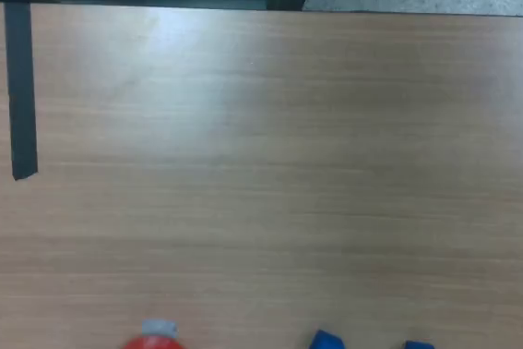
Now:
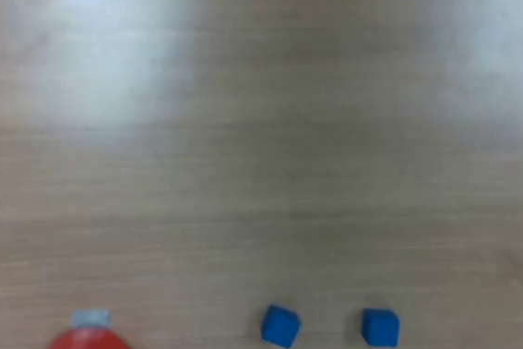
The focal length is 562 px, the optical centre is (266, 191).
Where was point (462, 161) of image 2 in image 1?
[511, 208]
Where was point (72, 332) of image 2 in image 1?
[142, 340]
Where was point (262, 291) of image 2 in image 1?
[312, 316]
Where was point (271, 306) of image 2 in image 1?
[319, 332]
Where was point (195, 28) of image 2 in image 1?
[265, 75]
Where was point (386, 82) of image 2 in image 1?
[440, 130]
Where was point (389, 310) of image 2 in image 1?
[430, 345]
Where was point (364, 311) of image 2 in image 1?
[407, 344]
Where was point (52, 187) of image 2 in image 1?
[131, 211]
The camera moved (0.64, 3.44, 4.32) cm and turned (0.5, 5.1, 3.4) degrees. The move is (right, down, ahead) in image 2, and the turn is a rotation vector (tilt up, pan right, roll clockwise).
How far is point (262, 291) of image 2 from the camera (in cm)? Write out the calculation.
Match in image 1: (312, 316)
Lens distortion: small
Without the rotation = (312, 316) rotated by (-0.5, -5.1, -3.4) degrees = (269, 319)
Disparity in y = 319 − 291 = 28 px
Pixels from centre = 319 − 191 = 128 px
Depth = (focal length × move down − pixels from centre × move ahead) ÷ disparity = (562 × 3.44 − 128 × 4.32) ÷ 28 = (1933.28 − 552.96) ÷ 28 = 1380.32 ÷ 28 = 49.3 cm
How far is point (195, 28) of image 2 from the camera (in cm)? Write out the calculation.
Match in image 1: (265, 75)
Lens distortion: small
Without the rotation = (265, 75) rotated by (-0.5, -5.1, -3.4) degrees = (208, 81)
Disparity in y = 81 − 28 = 53 px
Pixels from centre = 81 − 191 = -110 px
Depth = (focal length × move down − pixels from centre × move ahead) ÷ disparity = (562 × 3.44 − (-110) × 4.32) ÷ 53 = (1933.28 − (-475.2)) ÷ 53 = 2408.48 ÷ 53 = 45.4 cm
